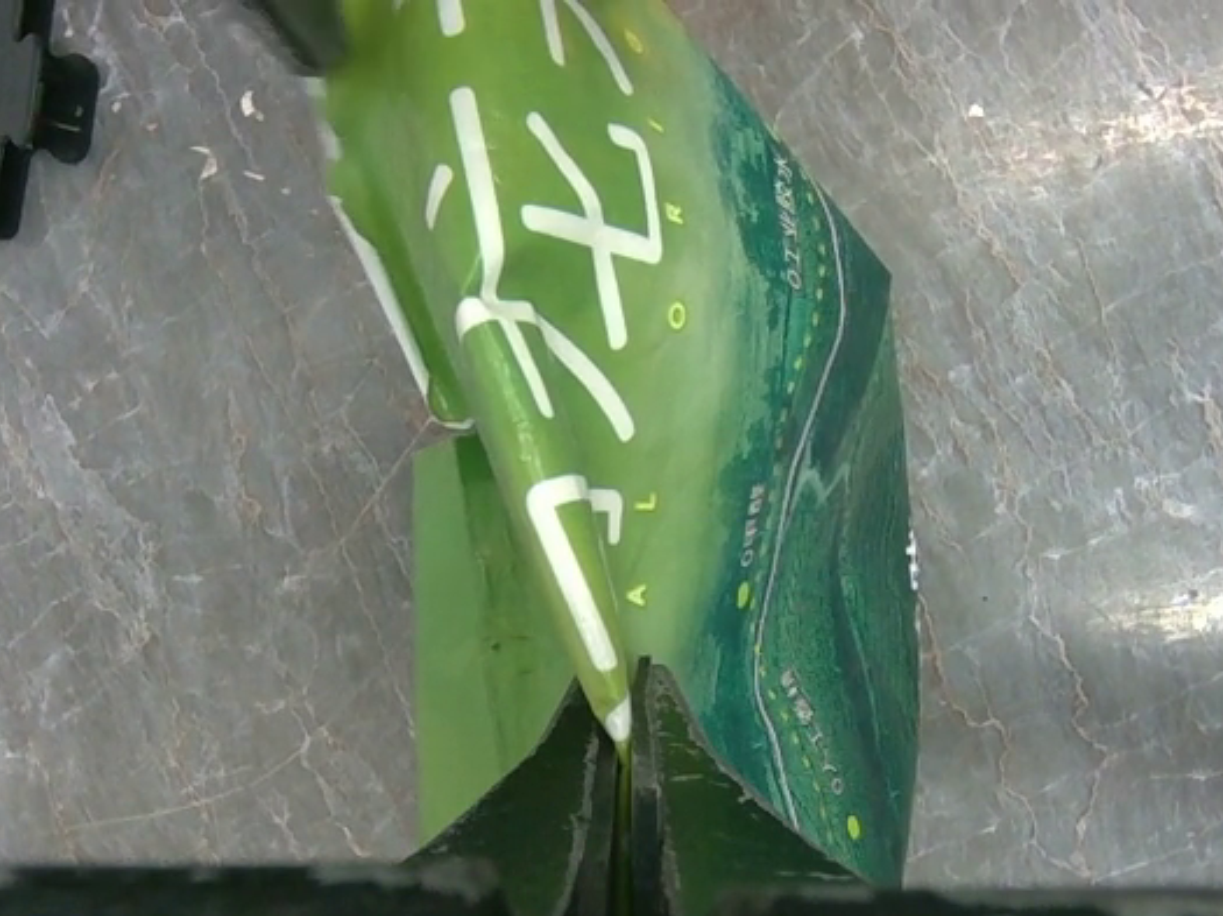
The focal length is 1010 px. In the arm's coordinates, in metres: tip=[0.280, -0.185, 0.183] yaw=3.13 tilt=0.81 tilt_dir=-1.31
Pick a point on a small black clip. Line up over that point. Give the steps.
Small black clip: pixel (38, 87)
Spot straight below the gripper: (781, 564)
Error right in the image: about -0.246 m
Error up in the image: about 0.157 m
Image right, in the arm's axes = (cos(yaw), sin(yaw)) = (cos(3.13), sin(3.13)) = (-1.000, 0.012)
Image up, in the arm's axes = (-sin(yaw), cos(yaw)) = (-0.012, -1.000)
Move = error right * image right + error up * image up = -0.246 * (-1.000, 0.012) + 0.157 * (-0.012, -1.000) = (0.244, -0.160) m
Target = tip + move = (0.280, -0.185) + (0.244, -0.160) = (0.524, -0.345) m
Length of the move = sqrt(0.244^2 + (-0.160)^2) = 0.292 m
Lined up before moving (within 0.02 m)? 0.292 >= 0.02, so no
